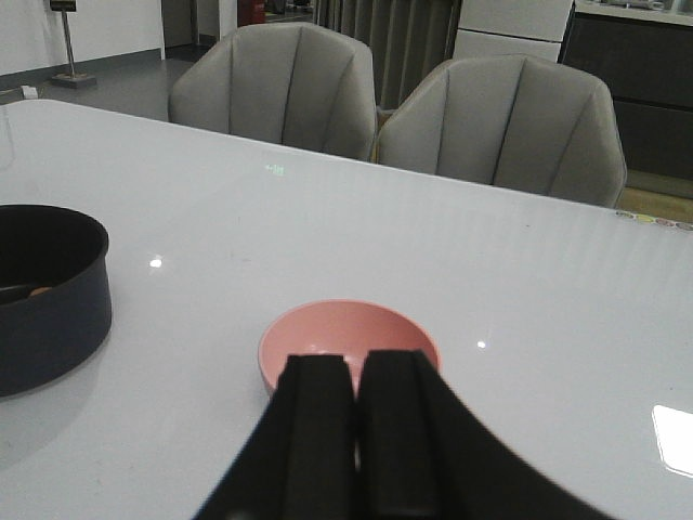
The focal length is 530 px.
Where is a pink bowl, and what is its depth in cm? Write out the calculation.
Pixel: (348, 327)
Edges: (259, 347), (431, 341)
Apparent size = √((431 - 259)² + (347 - 341)²) = 172 px
True size ≈ 13.3 cm
Distance from the camera = focal length · true size / apparent size = 530 · 13.3 / 172 = 41.0 cm
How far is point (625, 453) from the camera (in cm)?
40.7
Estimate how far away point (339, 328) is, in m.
0.436
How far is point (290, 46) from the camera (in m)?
1.231
